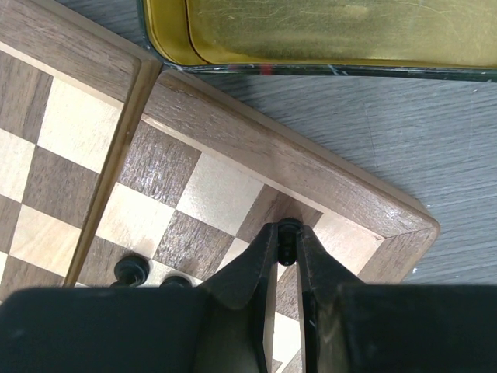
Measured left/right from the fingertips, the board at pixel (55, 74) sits 9 centimetres left.
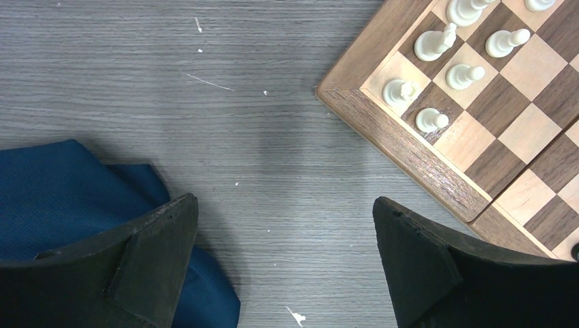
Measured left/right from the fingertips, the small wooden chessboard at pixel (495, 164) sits 14 centimetres right.
